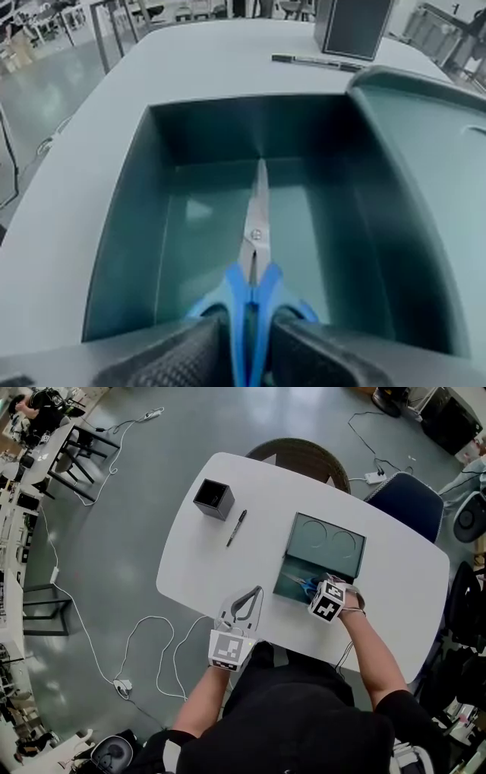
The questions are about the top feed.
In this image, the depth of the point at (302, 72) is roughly 26.5 cm.
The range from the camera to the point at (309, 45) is 32.5 cm.
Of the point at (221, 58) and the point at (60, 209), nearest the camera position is the point at (60, 209).
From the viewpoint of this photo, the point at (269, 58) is 29.0 cm away.
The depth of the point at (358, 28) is 25.6 cm.
